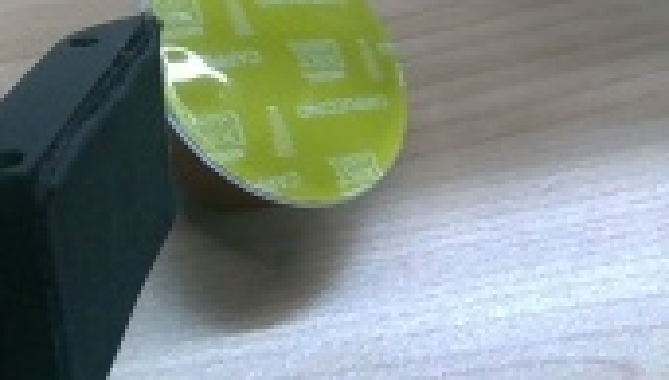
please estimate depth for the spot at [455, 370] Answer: 16.1 cm
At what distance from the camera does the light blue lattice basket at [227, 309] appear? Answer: No light blue lattice basket in view
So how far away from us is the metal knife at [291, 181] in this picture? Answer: Not in view
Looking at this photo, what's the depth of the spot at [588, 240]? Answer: 17.9 cm
